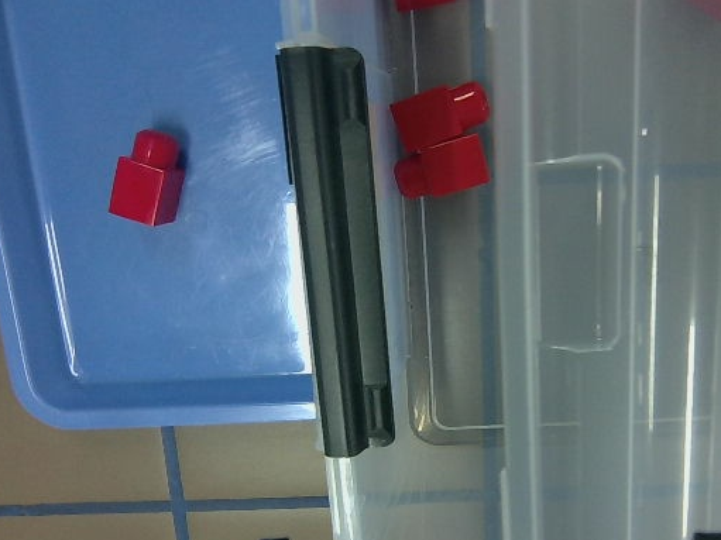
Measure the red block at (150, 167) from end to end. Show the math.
Actual size ≈ 5.7 cm
Edges: (140, 222), (158, 132)
Size in the image = √((158 - 140)² + (222 - 132)²) = 92 px
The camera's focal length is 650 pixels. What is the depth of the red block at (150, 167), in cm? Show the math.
Depth = focal length · actual size / size in the image = 650 · 5.7 / 92 = 40.3 cm
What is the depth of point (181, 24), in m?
0.407
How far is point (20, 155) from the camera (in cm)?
42.0
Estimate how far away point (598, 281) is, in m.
0.439
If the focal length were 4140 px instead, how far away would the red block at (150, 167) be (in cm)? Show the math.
Depth = focal length · actual size / size in the image = 4140 · 5.7 / 92 = 256.5 cm
